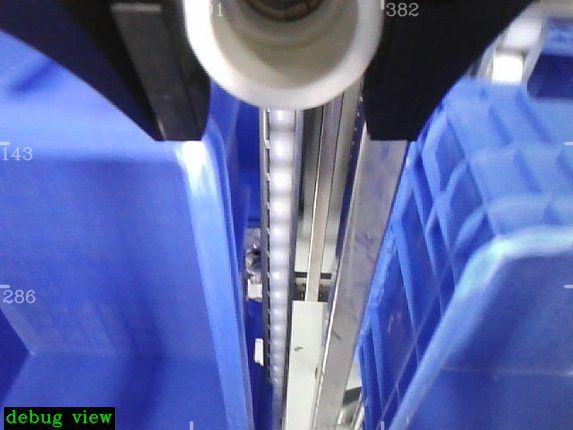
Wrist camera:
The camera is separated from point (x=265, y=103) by four inches.
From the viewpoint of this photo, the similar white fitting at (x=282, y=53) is four inches away.
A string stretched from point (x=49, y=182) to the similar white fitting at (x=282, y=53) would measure fifteen inches.
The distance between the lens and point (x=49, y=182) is sixteen inches.
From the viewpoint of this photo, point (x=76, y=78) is eight inches away.
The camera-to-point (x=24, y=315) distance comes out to twenty-two inches.
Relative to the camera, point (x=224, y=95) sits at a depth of nine inches.
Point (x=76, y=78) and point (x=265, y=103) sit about six inches from each other.
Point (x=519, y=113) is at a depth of twelve inches.
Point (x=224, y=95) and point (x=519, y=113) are eight inches apart.
